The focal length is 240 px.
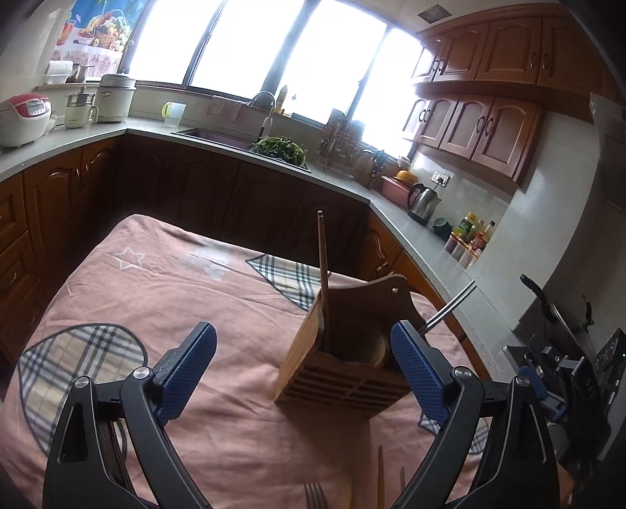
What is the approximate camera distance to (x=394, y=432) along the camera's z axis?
258mm

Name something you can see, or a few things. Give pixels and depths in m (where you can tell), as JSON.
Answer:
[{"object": "wooden utensil holder", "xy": [344, 352]}, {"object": "pink tablecloth", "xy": [156, 282], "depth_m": 0.329}, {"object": "fork", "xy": [315, 495]}]

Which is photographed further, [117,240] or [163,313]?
[117,240]

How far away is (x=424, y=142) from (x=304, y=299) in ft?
4.623

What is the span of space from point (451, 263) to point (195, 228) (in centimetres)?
132.6

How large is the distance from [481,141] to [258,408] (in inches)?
51.42

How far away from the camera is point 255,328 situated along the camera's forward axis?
0.339 metres

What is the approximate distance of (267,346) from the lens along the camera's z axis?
32.2cm

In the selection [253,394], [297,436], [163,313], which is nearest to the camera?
[297,436]

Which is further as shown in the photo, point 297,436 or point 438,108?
point 438,108

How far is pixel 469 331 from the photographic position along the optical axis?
0.500 meters

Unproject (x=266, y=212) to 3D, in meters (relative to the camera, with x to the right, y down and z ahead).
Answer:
(-0.186, -0.241, 1.275)

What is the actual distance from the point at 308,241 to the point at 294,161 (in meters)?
0.475

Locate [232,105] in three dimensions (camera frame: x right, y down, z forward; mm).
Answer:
(-474, -1044, 1378)

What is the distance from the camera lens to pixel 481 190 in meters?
1.089

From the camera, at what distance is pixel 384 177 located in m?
1.621

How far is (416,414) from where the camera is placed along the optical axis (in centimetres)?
29.4

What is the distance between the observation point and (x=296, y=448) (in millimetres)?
209
